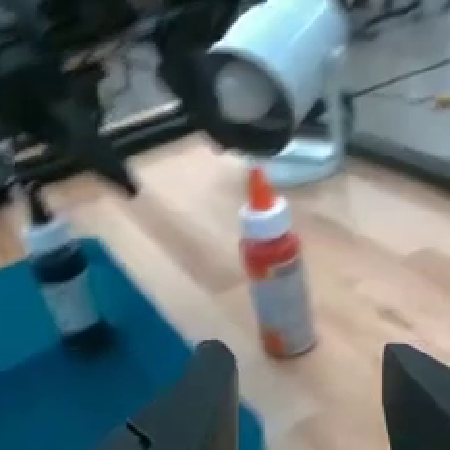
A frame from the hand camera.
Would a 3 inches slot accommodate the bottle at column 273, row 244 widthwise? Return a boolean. true
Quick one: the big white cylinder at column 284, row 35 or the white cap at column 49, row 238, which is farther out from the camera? big white cylinder
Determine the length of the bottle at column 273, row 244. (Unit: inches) 4.6
